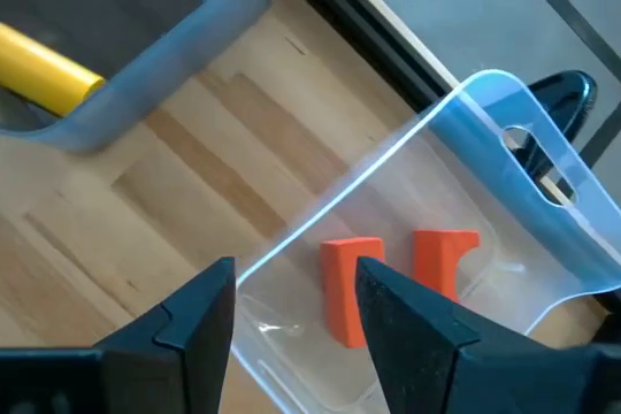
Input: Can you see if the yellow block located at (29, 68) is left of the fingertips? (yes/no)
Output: Yes.
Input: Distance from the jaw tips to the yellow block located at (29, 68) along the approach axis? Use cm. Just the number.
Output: 12.2
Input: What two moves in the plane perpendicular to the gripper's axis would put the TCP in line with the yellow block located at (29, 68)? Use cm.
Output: left: 14.1, then up: 5.6
